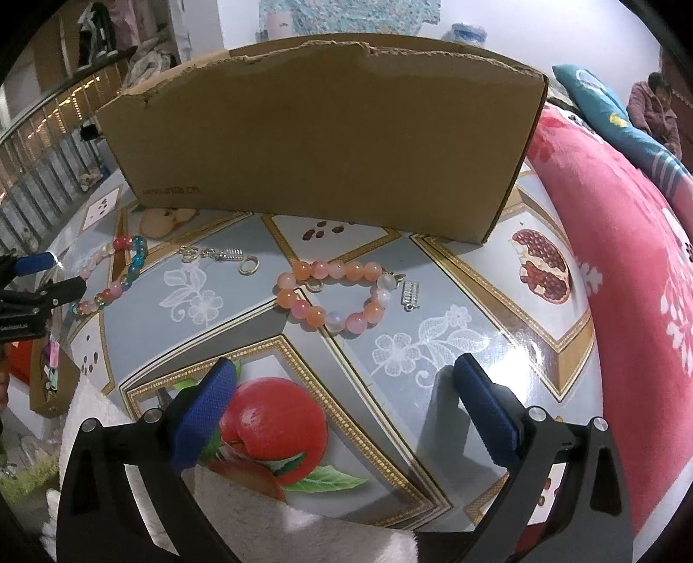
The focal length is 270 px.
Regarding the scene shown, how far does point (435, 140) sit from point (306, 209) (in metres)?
0.09

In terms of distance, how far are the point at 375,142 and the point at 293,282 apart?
0.272 feet

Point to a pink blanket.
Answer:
[628, 277]

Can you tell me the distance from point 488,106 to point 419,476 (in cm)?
16.1

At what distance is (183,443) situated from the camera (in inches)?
2.31

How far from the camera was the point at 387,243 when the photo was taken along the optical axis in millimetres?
158

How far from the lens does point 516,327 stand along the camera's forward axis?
12.2 centimetres

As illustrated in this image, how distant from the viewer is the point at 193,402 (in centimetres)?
7.3

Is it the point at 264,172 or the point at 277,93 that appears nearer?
the point at 277,93

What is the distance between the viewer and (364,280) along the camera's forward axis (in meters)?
0.14

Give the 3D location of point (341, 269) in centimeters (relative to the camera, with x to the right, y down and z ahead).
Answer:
(-0.1, -0.9, 14.0)

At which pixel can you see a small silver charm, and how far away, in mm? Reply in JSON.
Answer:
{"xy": [409, 295], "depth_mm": 137}

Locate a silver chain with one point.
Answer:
(221, 256)

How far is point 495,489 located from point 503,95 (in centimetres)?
17.3

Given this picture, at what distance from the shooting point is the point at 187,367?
0.382 ft

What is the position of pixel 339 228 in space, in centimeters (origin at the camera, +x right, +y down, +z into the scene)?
(-0.2, -3.7, 16.6)

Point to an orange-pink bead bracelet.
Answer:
(335, 294)

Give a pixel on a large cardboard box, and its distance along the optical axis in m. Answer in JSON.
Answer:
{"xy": [320, 147], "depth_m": 0.125}

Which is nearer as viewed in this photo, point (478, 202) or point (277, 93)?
point (277, 93)

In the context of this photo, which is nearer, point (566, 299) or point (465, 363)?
point (465, 363)

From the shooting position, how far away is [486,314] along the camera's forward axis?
12.8 cm

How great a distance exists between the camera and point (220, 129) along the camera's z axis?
0.399ft
